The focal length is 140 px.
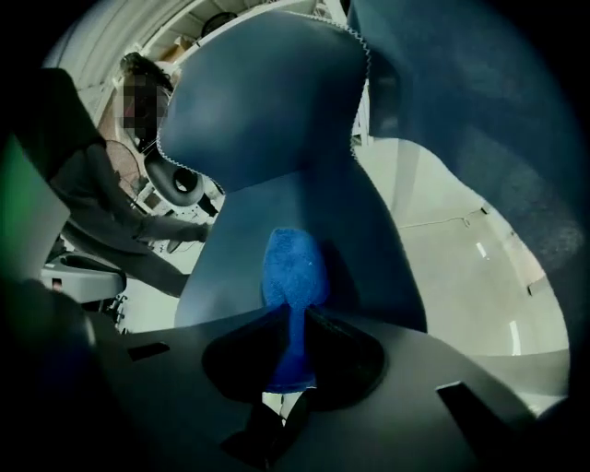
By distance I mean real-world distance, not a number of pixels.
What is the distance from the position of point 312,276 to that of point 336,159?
278mm

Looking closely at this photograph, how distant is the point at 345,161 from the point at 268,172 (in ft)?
0.59

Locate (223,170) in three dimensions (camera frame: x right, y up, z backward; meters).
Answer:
(-0.190, 0.171, -0.313)

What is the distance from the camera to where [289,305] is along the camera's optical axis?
0.347 feet

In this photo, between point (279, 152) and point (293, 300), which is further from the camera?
point (279, 152)

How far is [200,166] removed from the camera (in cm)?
29.3

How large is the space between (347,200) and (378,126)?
231mm

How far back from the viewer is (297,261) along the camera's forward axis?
12.3 cm

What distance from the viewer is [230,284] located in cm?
19.4

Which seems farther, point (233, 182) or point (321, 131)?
point (233, 182)

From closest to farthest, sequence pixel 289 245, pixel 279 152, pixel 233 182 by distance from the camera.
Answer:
pixel 289 245 < pixel 279 152 < pixel 233 182

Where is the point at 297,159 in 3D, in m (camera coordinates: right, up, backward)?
(-0.001, 0.175, -0.293)

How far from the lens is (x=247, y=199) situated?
0.32 meters

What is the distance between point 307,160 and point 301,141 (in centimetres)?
4.6

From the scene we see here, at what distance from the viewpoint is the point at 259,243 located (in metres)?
0.22

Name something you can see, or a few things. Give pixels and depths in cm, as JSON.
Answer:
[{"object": "seat", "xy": [350, 230], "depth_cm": 17.5}, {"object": "cloth", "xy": [293, 268], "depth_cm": 12.0}]

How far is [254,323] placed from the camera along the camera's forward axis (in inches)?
2.81

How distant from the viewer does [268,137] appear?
25.4 centimetres
